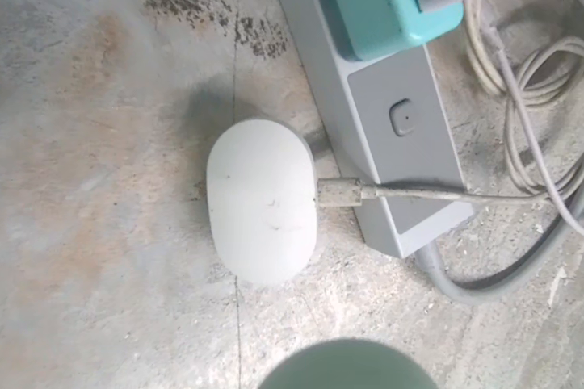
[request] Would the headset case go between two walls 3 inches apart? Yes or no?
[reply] yes
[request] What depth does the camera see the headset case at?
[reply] 7.8 inches
